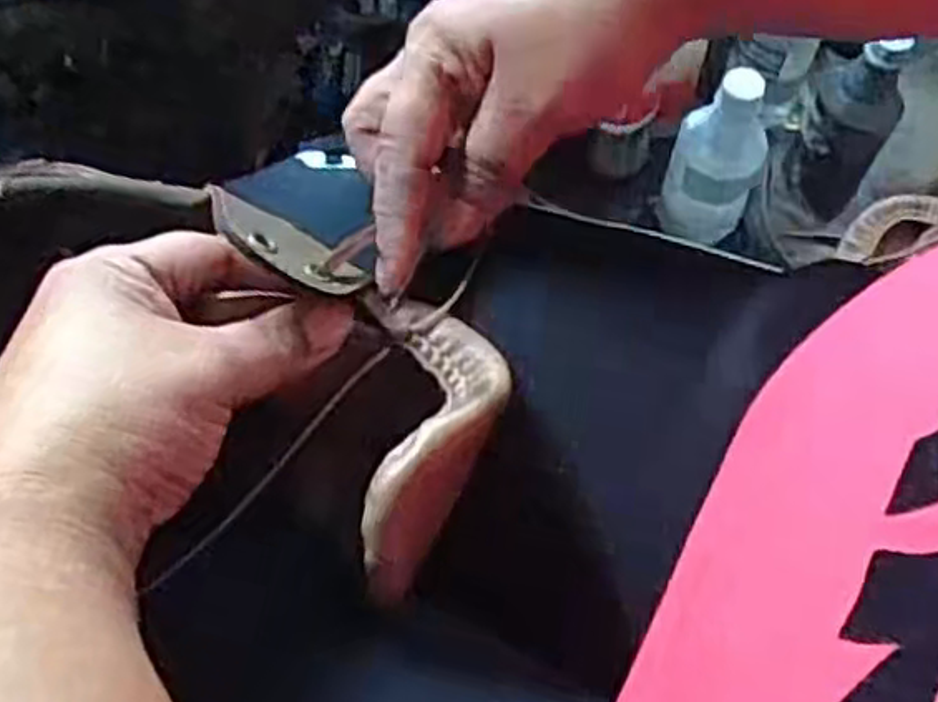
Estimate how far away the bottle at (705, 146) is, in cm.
83.6
